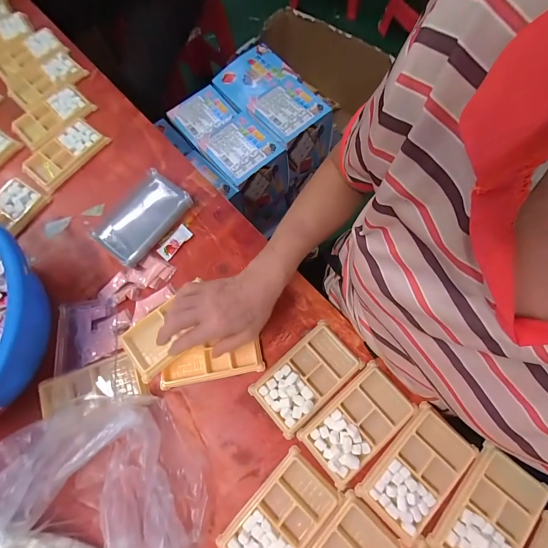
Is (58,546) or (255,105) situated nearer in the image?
(58,546)

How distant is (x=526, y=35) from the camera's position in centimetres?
14.8

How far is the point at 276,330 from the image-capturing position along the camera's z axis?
433mm

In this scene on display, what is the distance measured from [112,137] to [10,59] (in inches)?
11.63

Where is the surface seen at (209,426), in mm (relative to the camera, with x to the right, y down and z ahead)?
(-83, 198, 395)

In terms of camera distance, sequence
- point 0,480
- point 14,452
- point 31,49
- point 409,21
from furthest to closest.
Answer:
point 409,21, point 31,49, point 14,452, point 0,480

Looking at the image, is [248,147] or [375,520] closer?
[375,520]

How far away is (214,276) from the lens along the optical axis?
0.462m

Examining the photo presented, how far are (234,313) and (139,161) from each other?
349mm

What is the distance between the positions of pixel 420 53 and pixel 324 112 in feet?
1.648

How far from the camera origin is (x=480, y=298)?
0.688ft

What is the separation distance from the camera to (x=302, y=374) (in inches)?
15.86

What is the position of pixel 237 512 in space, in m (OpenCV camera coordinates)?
(-0.044, 0.285, 0.363)

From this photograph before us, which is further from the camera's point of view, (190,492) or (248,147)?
(248,147)

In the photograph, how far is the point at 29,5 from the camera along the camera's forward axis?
63.4 cm

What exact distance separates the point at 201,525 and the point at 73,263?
40.7 centimetres

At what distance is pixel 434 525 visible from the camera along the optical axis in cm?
34.8

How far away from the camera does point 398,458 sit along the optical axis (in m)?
0.369

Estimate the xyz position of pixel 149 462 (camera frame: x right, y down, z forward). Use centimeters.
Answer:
(-14.6, 22.0, 35.5)

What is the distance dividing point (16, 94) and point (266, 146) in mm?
478

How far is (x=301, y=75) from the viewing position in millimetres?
1195

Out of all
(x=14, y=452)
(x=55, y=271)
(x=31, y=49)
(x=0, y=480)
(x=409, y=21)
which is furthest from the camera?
(x=409, y=21)

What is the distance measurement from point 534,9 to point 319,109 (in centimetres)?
55.9
